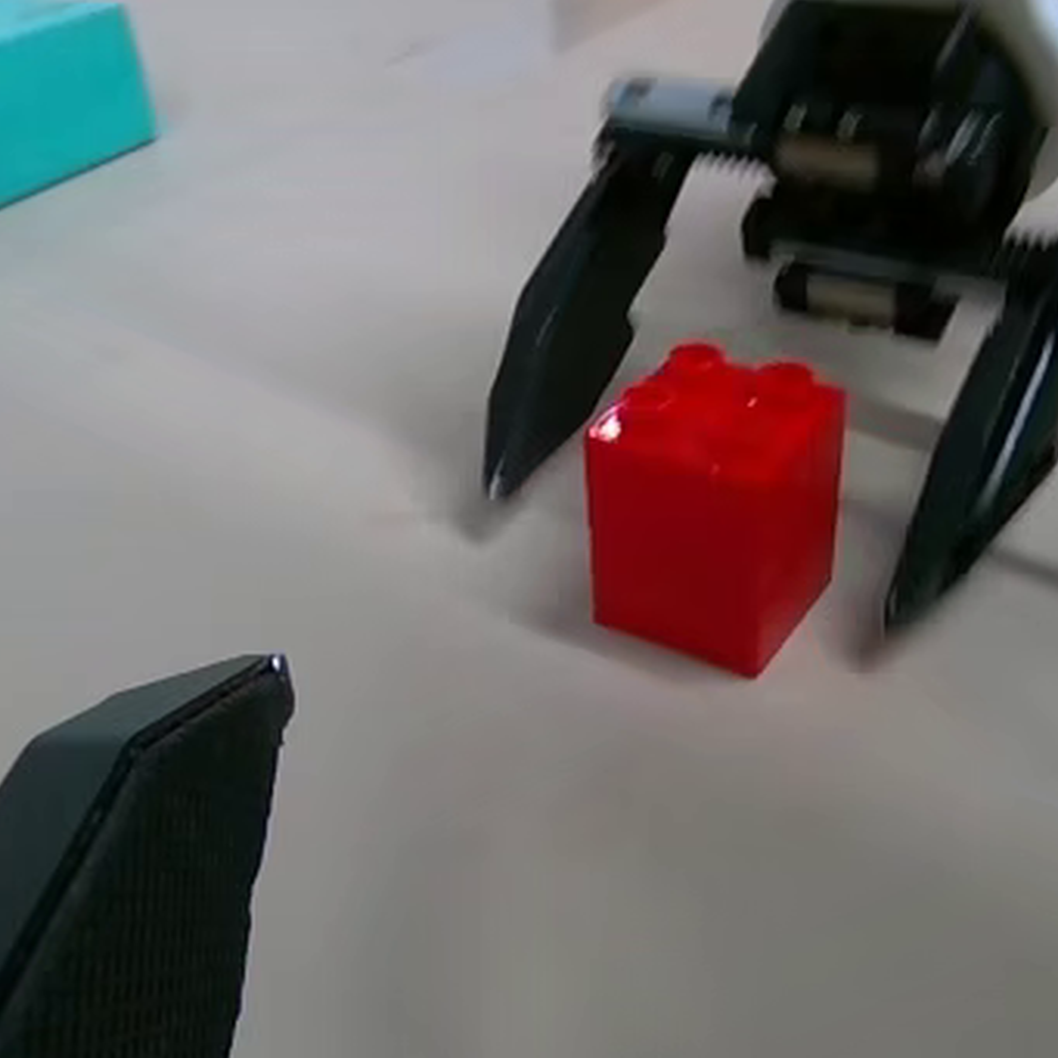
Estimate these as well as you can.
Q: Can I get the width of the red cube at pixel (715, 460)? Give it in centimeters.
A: The red cube at pixel (715, 460): about 4.1 centimeters.
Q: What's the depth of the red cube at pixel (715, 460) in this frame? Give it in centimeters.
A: Looks like 17.5 centimeters.
